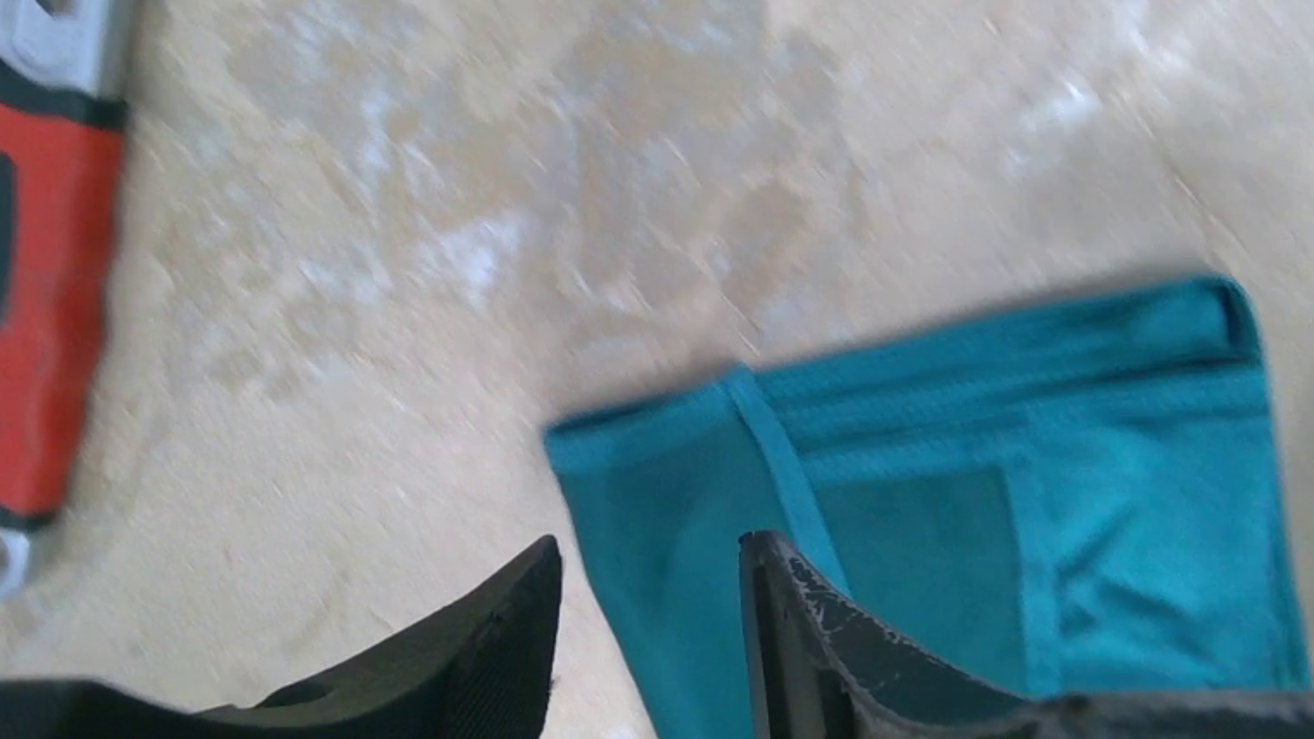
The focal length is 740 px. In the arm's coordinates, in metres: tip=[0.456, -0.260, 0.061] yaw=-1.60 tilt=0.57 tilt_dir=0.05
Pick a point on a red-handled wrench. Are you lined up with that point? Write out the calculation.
Red-handled wrench: pixel (42, 111)
Going straight down, the gripper lands at: (679, 478)
Gap right in the image ≈ -0.131 m
Gap up in the image ≈ 0.085 m
Image right, in the arm's axes = (cos(yaw), sin(yaw)) = (cos(-1.60), sin(-1.60)) = (-0.029, -1.000)
Image up, in the arm's axes = (-sin(yaw), cos(yaw)) = (1.000, -0.029)
Move = gap right × image right + gap up × image up = -0.131 × (-0.029, -1.000) + 0.085 × (1.000, -0.029) = (0.089, 0.129) m
Goal = tip + move = (0.456, -0.260) + (0.089, 0.129) = (0.545, -0.131) m
Length of the move = √(0.089² + 0.129²) = 0.157 m
Lined up (within 0.02 m)? 0.157 ≥ 0.02, so no
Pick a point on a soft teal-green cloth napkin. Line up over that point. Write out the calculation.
Soft teal-green cloth napkin: pixel (1009, 467)
Going straight down, the gripper lands at: (679, 478)
Gap right in the image ≈ 0.082 m
Gap up in the image ≈ 0.004 m
Image right, in the arm's axes = (cos(yaw), sin(yaw)) = (cos(-1.60), sin(-1.60)) = (-0.029, -1.000)
Image up, in the arm's axes = (-sin(yaw), cos(yaw)) = (1.000, -0.029)
Move = gap right × image right + gap up × image up = 0.082 × (-0.029, -1.000) + 0.004 × (1.000, -0.029) = (0.002, -0.082) m
Goal = tip + move = (0.456, -0.260) + (0.002, -0.082) = (0.458, -0.342) m
Length of the move = √(0.002² + (-0.082)²) = 0.082 m
Lined up before the move (within 0.02 m)? 0.082 ≥ 0.02, so no
